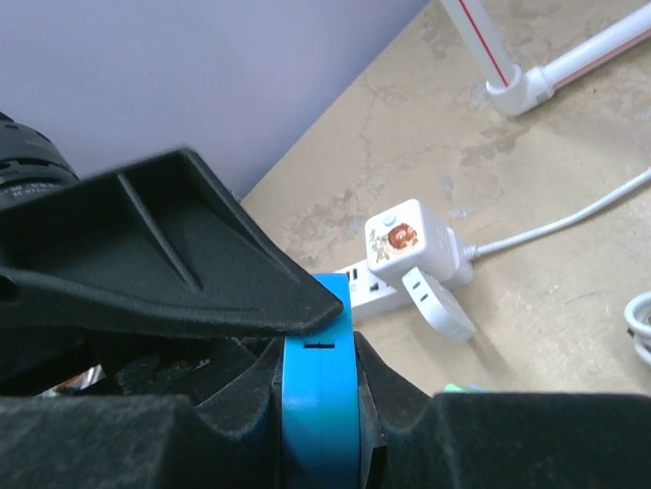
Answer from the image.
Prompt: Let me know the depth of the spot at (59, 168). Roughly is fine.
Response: 195 millimeters

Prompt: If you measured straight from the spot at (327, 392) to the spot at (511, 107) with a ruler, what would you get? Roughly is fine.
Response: 430 millimeters

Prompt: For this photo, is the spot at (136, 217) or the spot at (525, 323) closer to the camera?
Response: The spot at (136, 217)

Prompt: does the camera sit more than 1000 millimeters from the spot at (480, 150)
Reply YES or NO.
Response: NO

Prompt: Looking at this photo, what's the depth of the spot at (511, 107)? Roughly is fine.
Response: 439 millimeters

